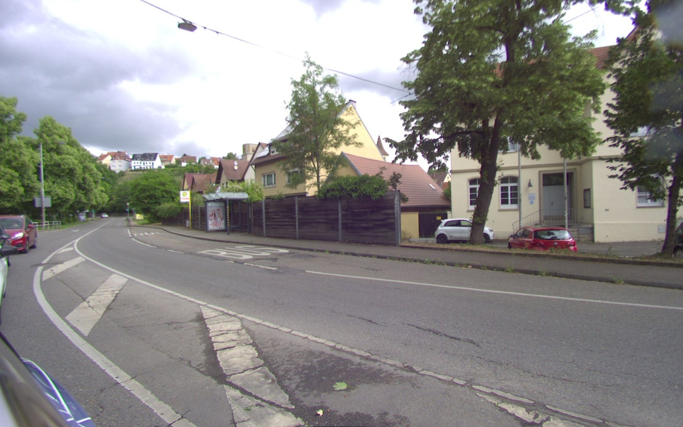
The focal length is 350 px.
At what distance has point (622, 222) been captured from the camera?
62.7ft

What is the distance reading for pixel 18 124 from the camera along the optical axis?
35129 mm

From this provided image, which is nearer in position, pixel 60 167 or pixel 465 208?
pixel 465 208

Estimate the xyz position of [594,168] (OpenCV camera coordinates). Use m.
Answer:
(14.25, -2.36, 19.62)

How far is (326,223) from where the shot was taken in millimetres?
16047

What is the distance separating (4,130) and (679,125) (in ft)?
158

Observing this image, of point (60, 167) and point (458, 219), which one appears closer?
point (458, 219)

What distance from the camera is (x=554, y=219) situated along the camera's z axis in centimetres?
2326

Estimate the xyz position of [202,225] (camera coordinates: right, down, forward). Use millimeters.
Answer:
(-10995, 1019, 29255)

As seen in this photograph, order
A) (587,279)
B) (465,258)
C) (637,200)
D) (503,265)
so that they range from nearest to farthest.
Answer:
(587,279) < (503,265) < (465,258) < (637,200)

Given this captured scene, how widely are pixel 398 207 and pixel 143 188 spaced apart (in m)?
44.5

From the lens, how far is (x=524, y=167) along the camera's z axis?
2304 cm

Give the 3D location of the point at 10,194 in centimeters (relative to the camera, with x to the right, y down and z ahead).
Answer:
(-3081, -163, 3362)

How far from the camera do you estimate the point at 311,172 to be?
18.4m

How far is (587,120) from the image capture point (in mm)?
12387

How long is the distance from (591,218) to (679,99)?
14818 millimetres

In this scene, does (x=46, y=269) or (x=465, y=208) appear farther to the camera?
(x=465, y=208)

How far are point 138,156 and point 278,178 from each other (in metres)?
14.2

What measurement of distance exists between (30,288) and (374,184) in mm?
10543

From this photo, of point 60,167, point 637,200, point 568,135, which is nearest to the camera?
point 568,135

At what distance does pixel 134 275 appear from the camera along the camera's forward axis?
933cm

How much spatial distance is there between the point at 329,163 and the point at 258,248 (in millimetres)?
5512

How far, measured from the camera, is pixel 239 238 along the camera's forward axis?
2009cm
